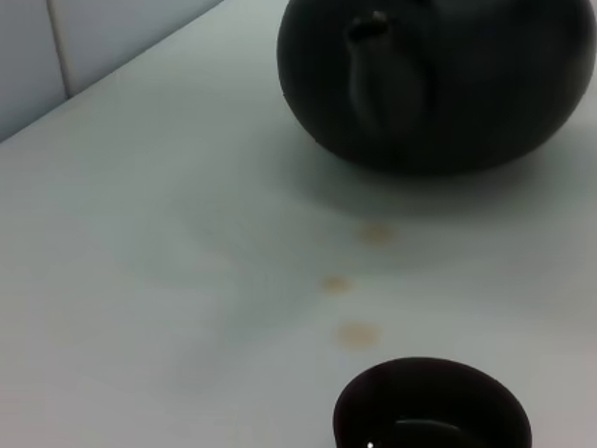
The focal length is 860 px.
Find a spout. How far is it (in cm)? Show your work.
Pixel: (386, 73)
Edge pixels: (349, 79), (424, 74)
Apparent size = √((424 − 349)² + (79 − 74)²) = 75 px
Real size ≈ 2.8 cm
Depth = focal length × real size ÷ apparent size = 860 × 2.8 ÷ 75 = 32.1 cm
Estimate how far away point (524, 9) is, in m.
0.323
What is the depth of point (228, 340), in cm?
30.6
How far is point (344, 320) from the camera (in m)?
0.307
